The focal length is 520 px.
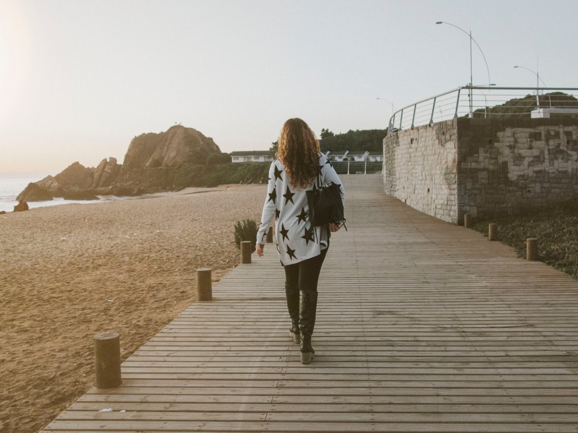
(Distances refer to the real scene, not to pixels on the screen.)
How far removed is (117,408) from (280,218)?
1.78 metres

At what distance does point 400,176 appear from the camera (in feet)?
66.8

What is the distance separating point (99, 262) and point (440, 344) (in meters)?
9.91

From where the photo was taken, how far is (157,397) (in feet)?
11.8

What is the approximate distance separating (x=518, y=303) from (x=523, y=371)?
8.00 ft

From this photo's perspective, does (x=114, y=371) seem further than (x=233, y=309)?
No

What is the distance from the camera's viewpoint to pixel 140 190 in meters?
66.6

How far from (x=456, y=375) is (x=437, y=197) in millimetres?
12418

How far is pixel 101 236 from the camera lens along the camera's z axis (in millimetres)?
17702

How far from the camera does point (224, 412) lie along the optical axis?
3.37 metres

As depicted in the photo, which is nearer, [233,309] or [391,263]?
[233,309]

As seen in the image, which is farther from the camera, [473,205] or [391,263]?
[473,205]

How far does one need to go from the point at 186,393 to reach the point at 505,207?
1269cm

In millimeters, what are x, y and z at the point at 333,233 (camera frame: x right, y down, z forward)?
(1155, 452, 13493)

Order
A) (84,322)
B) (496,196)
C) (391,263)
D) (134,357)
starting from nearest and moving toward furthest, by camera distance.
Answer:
(134,357)
(84,322)
(391,263)
(496,196)

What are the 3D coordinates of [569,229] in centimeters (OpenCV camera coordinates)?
(617, 28, 1139)

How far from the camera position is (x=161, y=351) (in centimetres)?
462

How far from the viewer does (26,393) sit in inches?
184

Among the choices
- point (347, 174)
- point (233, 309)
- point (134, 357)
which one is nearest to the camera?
point (134, 357)

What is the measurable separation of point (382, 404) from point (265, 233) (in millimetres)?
1569

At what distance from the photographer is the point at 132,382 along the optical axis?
3888 mm

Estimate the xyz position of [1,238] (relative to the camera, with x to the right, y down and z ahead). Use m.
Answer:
(-10.09, 0.77, 18.05)

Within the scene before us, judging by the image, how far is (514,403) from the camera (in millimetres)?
3414
